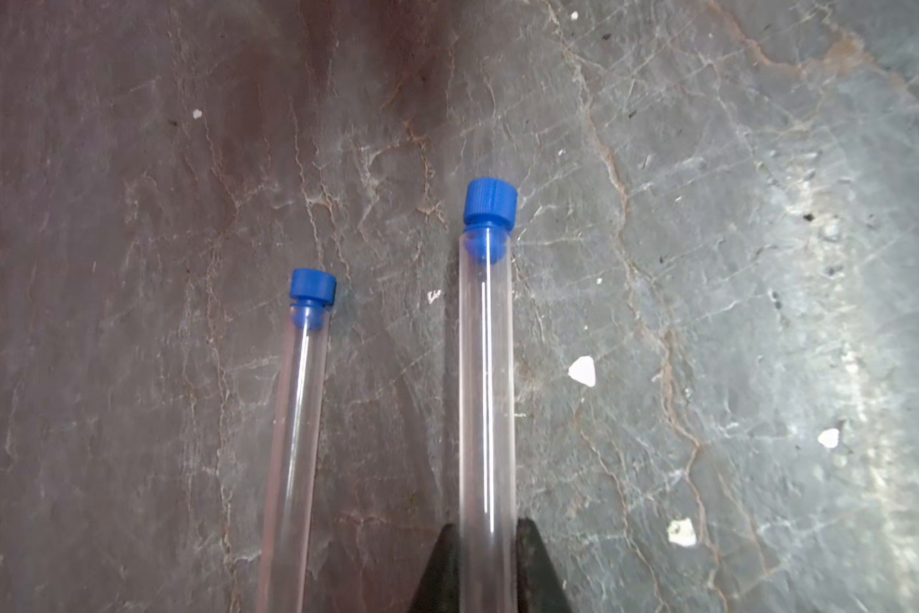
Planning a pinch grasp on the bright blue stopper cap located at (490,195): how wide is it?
1.5cm
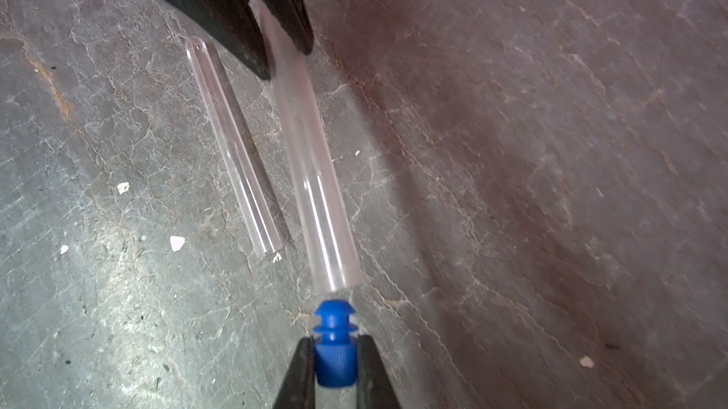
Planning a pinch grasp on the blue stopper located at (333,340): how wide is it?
1.2cm
